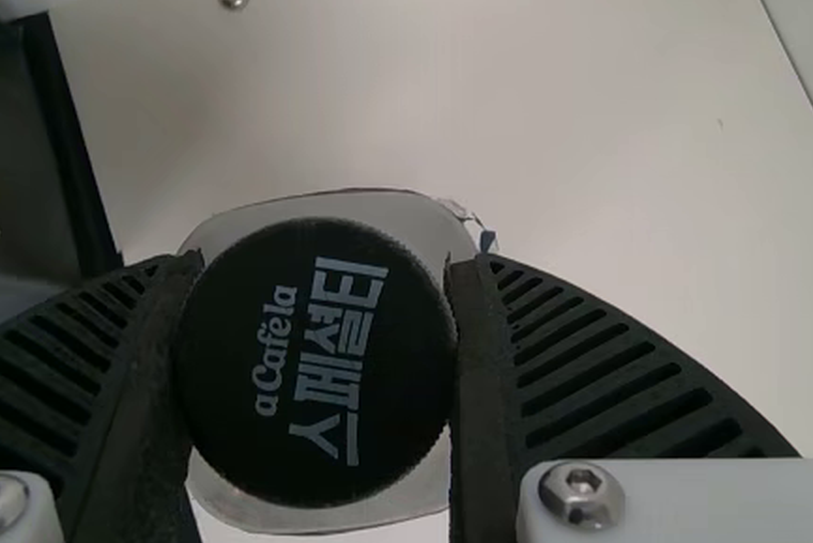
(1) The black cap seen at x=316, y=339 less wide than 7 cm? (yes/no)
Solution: yes
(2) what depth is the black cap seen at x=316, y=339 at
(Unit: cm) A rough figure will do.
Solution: Roughly 9 cm.
